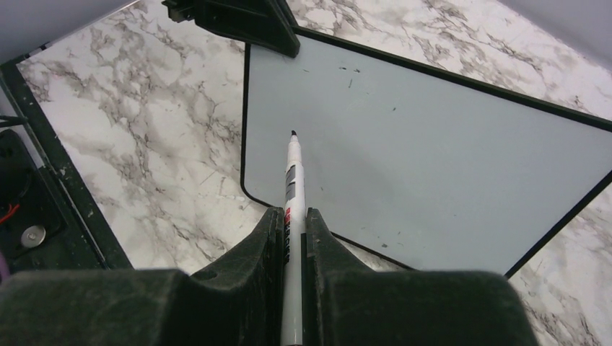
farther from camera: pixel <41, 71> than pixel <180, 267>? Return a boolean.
True
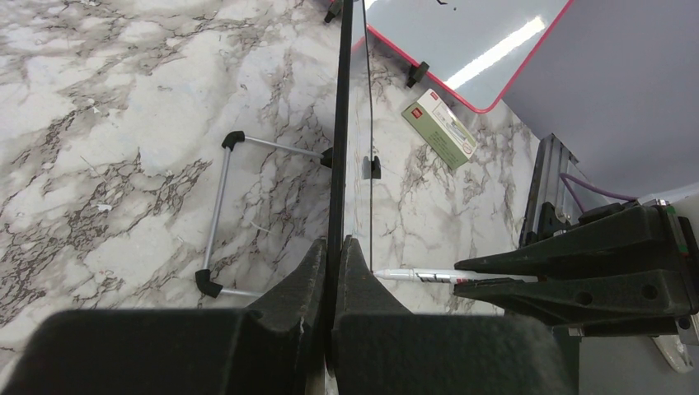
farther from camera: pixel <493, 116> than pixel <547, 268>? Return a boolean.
True
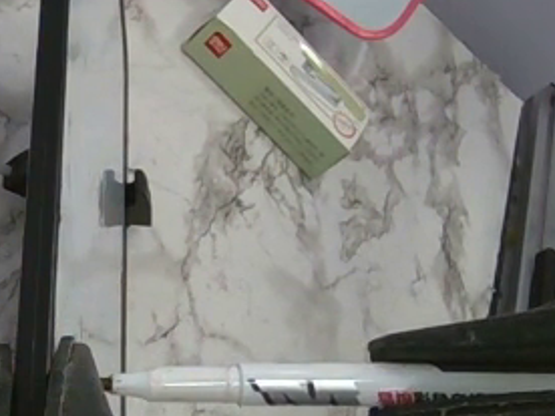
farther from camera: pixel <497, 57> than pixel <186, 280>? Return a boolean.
True
